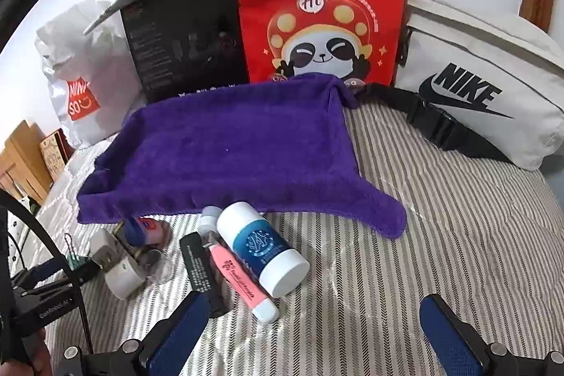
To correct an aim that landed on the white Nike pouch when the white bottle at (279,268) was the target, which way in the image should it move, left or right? left
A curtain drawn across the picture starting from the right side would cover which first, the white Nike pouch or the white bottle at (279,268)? the white Nike pouch
